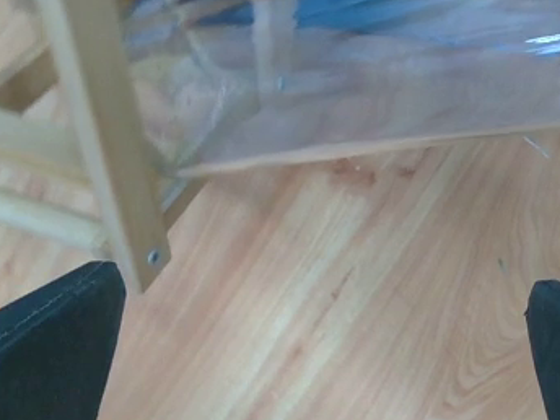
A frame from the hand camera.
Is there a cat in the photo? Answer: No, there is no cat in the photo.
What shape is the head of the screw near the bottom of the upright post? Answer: The screw head is round.
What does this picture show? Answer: It shows a pale wooden frame and a sheet of clear, shiny material above a wood-grain floor, with dark gripper fingers at the lower edges.
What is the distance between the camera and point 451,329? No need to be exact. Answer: roughly 36 centimetres
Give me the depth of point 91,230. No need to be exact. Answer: roughly 25 centimetres
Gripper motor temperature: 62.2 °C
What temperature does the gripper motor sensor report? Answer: 62.2 °C
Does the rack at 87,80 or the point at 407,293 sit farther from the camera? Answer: the point at 407,293
